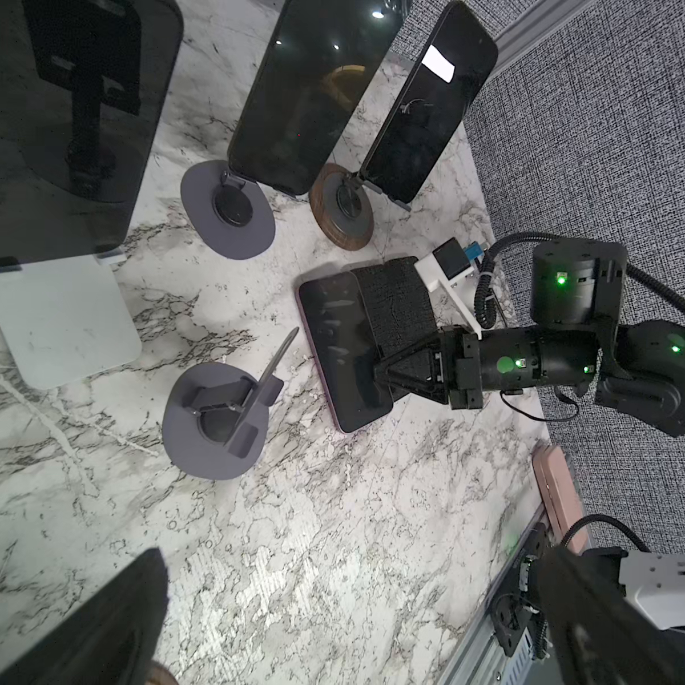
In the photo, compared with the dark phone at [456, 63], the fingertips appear lower.
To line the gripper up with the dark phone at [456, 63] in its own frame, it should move 9.5 cm to the right and 14.8 cm up.
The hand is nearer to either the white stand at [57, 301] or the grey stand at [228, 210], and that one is the white stand.
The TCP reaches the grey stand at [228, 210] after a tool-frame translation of 10.3 cm to the left, 4.2 cm up and 28.5 cm forward.
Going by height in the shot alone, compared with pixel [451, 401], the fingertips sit lower.
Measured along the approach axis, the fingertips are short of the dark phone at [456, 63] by 33.8 cm.
